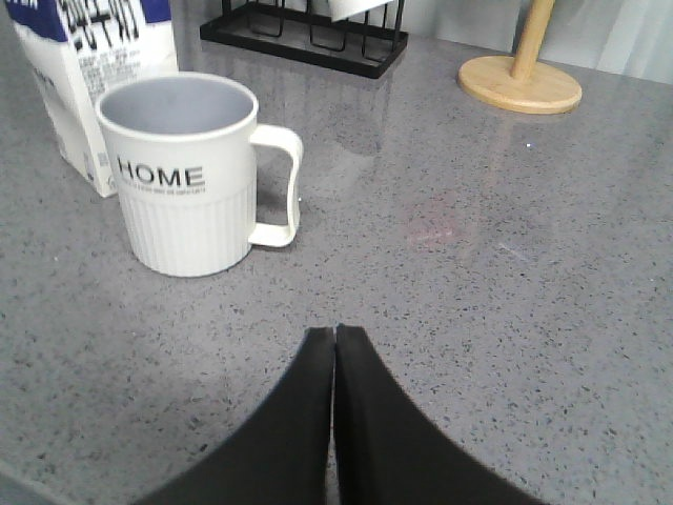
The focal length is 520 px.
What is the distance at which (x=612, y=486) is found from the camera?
9.10 inches

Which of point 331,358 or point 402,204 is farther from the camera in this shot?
point 402,204

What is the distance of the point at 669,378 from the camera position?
0.284m

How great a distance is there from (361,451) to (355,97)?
19.45 inches

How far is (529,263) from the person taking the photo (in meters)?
0.350

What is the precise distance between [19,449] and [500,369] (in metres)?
0.231

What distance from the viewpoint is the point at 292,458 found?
0.216 ft

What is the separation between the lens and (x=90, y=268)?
1.024ft

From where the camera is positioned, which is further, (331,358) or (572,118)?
(572,118)

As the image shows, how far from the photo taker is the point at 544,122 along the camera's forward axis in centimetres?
52.5

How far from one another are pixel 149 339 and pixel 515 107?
17.06 inches

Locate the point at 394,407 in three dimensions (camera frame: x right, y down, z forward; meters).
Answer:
(0.009, 0.025, 0.078)

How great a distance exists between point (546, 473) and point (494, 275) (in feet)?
0.439

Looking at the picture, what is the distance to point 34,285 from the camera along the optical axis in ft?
0.978

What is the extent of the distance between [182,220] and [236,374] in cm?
8.8

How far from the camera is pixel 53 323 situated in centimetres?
27.9

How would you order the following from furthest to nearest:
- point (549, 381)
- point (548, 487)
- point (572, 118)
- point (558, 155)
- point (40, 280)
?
point (572, 118), point (558, 155), point (40, 280), point (549, 381), point (548, 487)

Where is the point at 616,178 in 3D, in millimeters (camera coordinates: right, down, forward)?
(245, -53, 452)

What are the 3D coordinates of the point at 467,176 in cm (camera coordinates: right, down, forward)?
(11.2, -5.3, 43.3)

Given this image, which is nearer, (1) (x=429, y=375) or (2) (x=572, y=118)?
(1) (x=429, y=375)

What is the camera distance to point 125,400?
0.808ft

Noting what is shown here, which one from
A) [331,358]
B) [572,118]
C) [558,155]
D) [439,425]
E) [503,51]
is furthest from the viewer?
[503,51]

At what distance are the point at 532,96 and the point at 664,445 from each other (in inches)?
15.49
